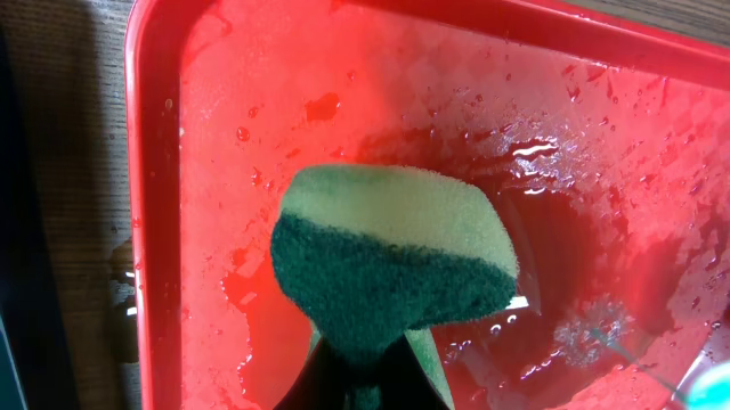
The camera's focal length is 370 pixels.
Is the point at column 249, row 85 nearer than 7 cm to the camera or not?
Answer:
nope
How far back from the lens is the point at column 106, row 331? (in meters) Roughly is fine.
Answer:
That's 0.16 m.
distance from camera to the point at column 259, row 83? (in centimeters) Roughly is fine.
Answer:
Its depth is about 14 cm.
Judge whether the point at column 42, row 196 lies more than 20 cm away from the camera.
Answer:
nope
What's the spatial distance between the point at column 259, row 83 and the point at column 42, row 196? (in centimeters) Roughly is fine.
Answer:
approx 9 cm
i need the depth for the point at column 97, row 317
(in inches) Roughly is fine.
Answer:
I'd estimate 6 in.
